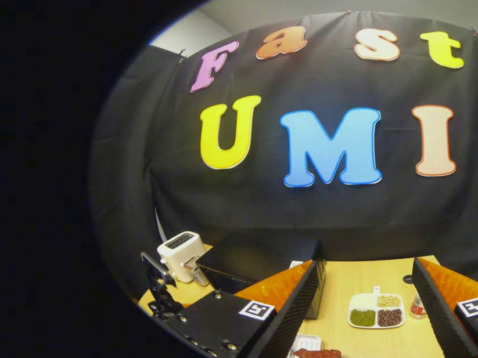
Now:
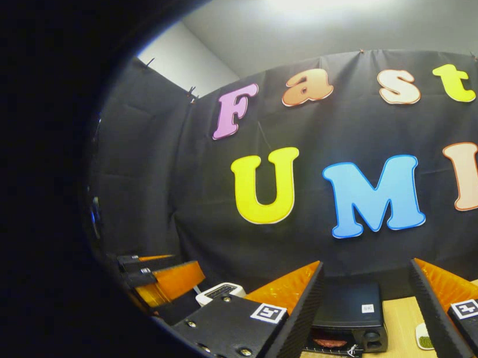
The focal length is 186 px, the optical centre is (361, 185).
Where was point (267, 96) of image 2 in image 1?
[244, 51]
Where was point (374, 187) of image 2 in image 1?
[331, 137]
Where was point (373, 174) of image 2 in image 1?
[331, 124]
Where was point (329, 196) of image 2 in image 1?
[284, 143]
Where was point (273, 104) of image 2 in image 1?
[248, 57]
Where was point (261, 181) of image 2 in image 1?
[224, 127]
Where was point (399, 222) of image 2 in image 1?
[352, 177]
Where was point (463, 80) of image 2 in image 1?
[453, 48]
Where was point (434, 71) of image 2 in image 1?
[422, 35]
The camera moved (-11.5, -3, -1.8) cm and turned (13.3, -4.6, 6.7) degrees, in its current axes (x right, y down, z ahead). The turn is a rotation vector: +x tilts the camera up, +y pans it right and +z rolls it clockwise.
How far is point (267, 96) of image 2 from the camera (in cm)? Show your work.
In image 1: (244, 51)
Lens distortion: too large to triangulate
Depth ≈ 68.6 cm
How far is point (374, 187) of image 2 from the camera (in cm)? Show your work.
In image 1: (331, 137)
Lens distortion: too large to triangulate
Depth ≈ 65.7 cm
